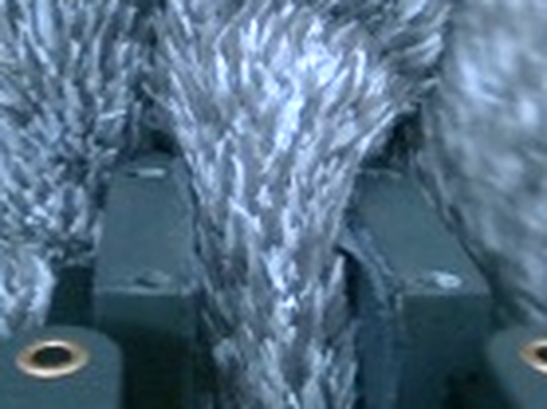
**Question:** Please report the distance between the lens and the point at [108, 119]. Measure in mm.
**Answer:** 91 mm

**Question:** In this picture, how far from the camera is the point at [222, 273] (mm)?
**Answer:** 83 mm

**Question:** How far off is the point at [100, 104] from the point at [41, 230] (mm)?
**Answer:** 15 mm

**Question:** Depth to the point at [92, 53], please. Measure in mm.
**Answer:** 88 mm

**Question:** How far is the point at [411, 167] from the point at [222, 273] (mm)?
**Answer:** 27 mm

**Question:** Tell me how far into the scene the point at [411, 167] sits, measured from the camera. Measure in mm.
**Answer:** 98 mm

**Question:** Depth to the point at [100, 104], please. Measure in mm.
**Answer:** 90 mm

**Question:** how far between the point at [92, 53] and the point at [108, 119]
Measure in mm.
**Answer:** 7 mm

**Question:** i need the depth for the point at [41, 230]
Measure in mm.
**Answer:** 92 mm

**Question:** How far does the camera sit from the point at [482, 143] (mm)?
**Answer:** 92 mm

